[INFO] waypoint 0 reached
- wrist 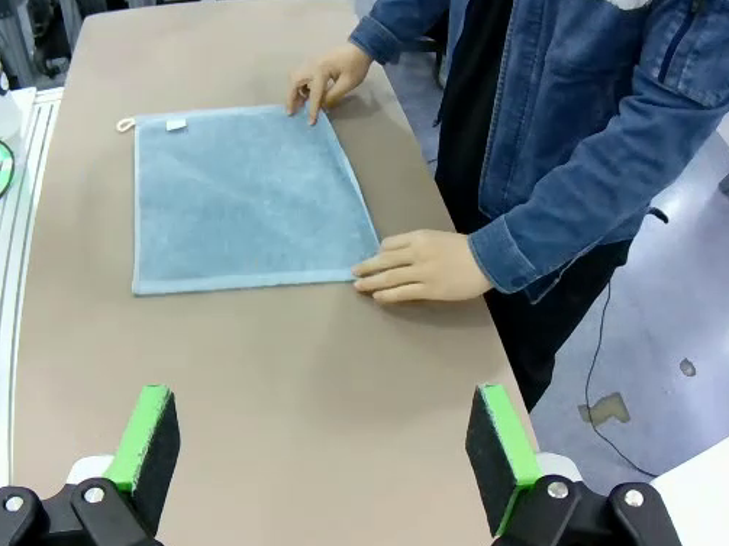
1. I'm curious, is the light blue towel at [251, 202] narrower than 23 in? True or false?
true
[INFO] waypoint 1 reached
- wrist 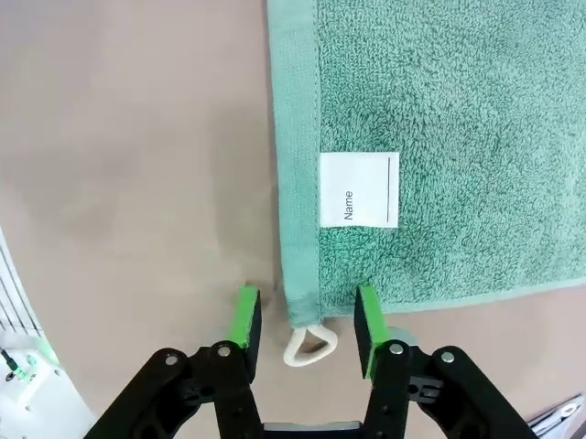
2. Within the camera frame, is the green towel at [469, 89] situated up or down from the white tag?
up
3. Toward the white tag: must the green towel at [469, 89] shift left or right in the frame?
left
